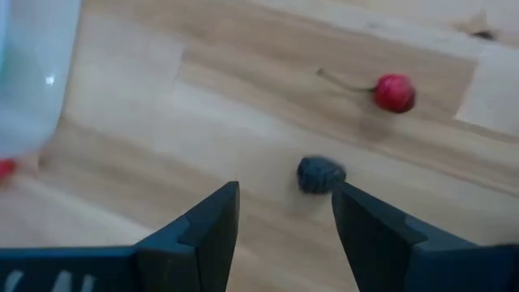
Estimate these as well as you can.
Q1. Can I get the width of the dark bumpy berry at (321, 173)? Give it in metres.
A1. 0.029

Q2. I'd like the distance from the camera to the dark bumpy berry at (321, 173). Give it in metres.
A2. 0.153

